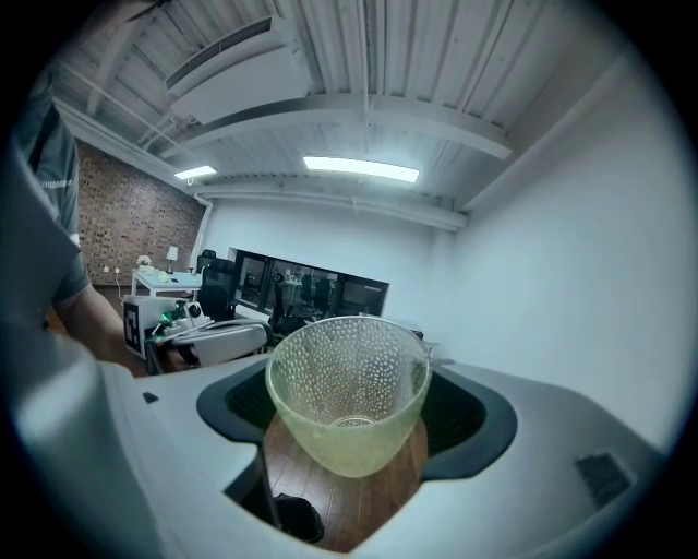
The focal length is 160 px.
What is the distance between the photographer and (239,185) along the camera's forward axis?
2465mm

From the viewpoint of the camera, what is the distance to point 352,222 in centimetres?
287.8

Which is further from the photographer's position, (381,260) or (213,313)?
(381,260)

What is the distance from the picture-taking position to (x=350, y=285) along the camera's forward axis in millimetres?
3134

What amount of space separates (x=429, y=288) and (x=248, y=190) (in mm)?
3457

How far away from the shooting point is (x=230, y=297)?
1.789 metres

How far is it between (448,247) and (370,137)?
1.881 m

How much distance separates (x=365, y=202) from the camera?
6.981 ft

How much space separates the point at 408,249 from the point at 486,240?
4.438ft

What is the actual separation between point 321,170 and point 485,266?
271.3cm

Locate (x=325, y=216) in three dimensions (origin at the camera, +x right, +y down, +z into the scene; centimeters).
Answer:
(-41.2, -106.7, 295.1)

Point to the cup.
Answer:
(346, 397)

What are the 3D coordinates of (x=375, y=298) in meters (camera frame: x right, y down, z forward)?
(0.519, 0.451, 3.043)

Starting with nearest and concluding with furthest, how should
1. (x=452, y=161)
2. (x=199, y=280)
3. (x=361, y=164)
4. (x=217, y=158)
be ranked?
1. (x=361, y=164)
2. (x=452, y=161)
3. (x=199, y=280)
4. (x=217, y=158)

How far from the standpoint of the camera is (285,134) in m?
1.717

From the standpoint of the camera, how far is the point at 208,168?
5.679ft

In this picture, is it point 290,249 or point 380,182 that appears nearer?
point 380,182

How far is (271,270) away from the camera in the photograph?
10.871 ft
